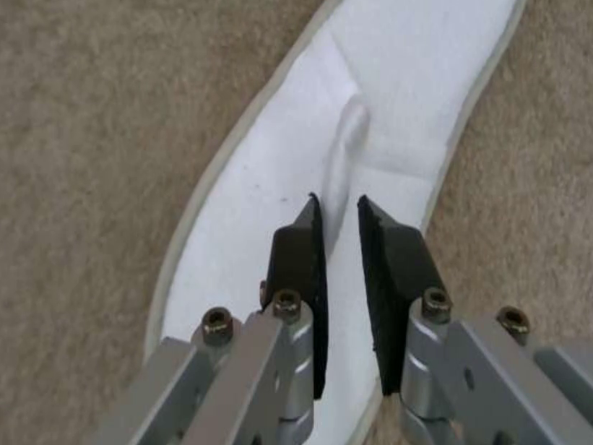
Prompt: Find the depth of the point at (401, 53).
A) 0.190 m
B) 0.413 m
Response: A) 0.190 m

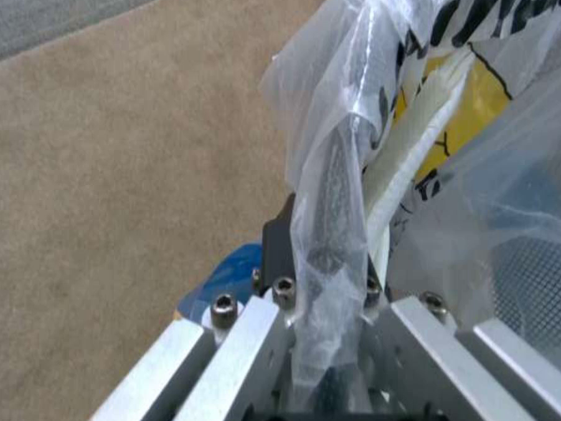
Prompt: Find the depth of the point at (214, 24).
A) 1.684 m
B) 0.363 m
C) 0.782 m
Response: C) 0.782 m

